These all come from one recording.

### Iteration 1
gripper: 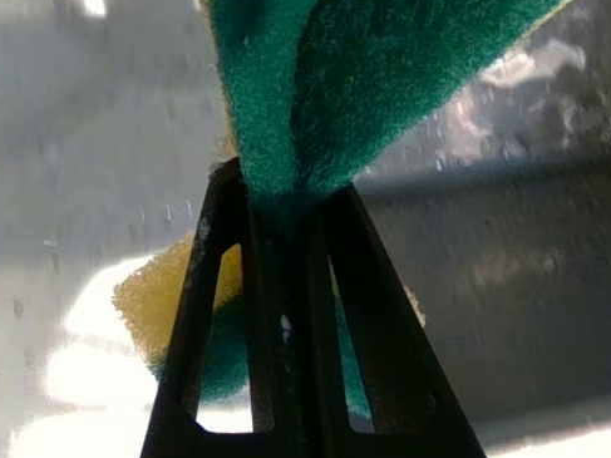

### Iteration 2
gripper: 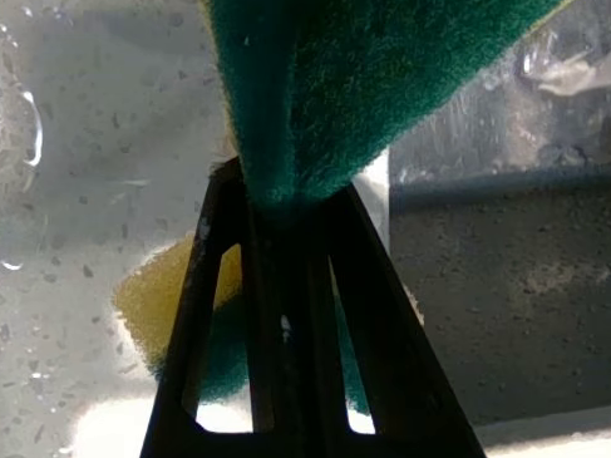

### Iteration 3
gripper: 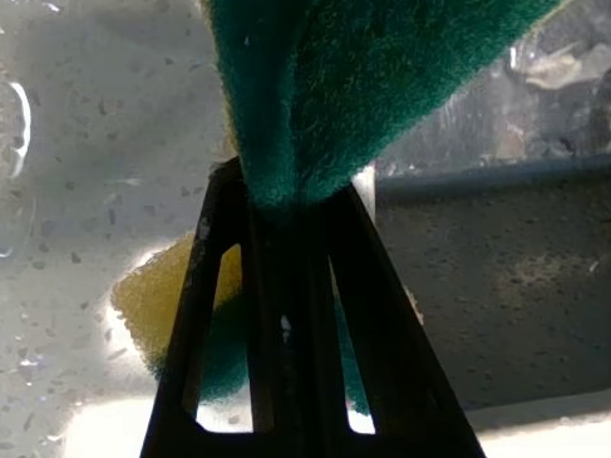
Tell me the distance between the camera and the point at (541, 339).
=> Roughly 31.6 centimetres.
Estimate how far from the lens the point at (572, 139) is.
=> Estimated at 47.9 centimetres.
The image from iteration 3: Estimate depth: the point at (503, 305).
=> 34.1 centimetres, roughly.
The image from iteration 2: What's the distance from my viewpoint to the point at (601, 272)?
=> Approximately 37.6 centimetres.
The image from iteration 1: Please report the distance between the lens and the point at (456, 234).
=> Its depth is about 40.6 centimetres.
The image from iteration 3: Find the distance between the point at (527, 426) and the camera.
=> 26.3 centimetres, roughly.
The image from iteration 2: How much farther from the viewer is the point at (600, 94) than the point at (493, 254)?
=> Around 7.5 centimetres deeper.
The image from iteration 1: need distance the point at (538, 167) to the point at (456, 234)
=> It comes to 10.0 centimetres.
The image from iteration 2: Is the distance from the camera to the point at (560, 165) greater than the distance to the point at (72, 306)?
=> yes
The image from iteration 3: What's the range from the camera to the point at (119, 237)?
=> Its depth is about 20.6 centimetres.
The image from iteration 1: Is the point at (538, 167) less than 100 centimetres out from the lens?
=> yes
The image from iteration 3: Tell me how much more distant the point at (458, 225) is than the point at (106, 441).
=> 20.0 centimetres.
